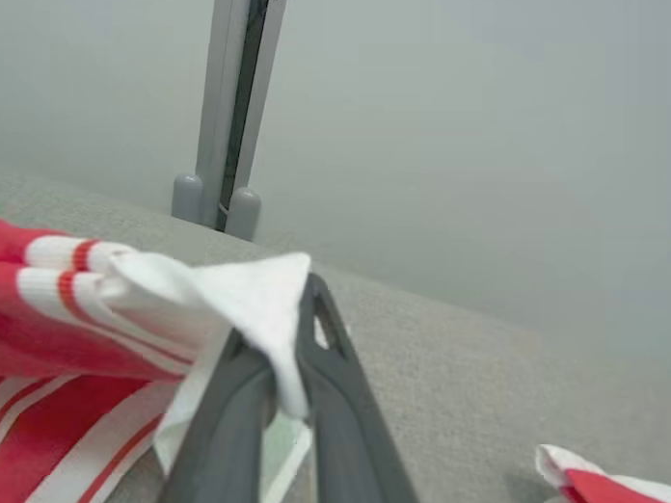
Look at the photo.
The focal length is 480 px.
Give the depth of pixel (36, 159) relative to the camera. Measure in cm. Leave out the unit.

61.1

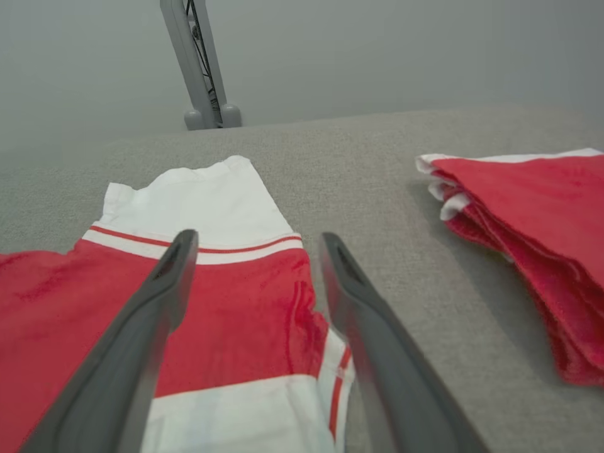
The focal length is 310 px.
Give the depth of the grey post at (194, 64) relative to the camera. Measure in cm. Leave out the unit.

54.6

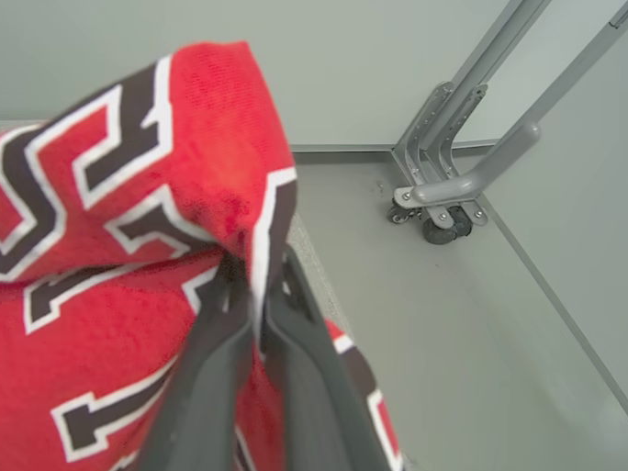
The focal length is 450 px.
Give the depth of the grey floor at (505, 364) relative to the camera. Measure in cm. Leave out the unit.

80.0

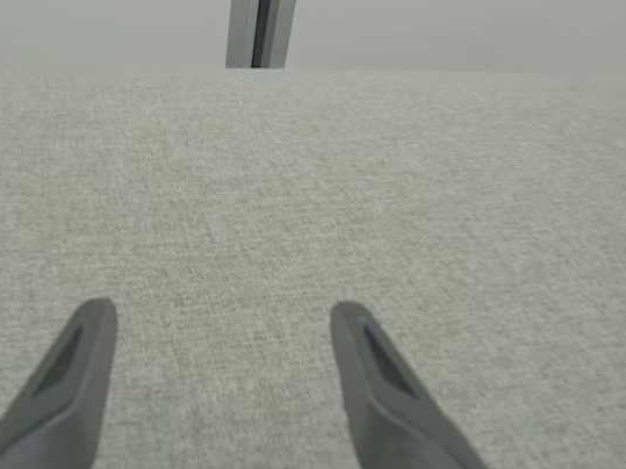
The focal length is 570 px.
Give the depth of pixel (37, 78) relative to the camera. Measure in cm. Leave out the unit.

27.0

